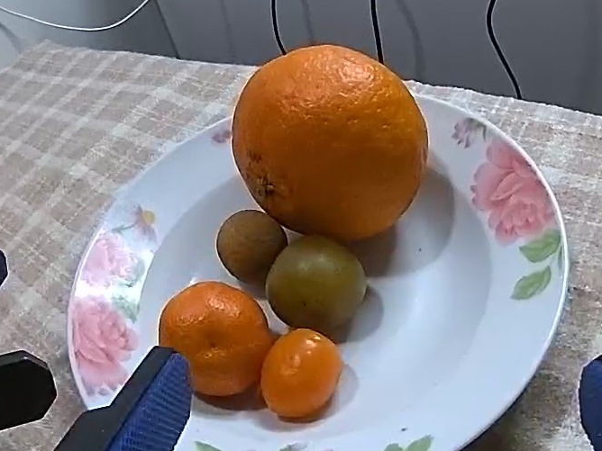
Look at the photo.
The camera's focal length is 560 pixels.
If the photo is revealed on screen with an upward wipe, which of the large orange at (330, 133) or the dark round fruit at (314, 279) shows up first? The dark round fruit
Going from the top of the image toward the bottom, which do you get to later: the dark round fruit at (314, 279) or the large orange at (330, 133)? The dark round fruit
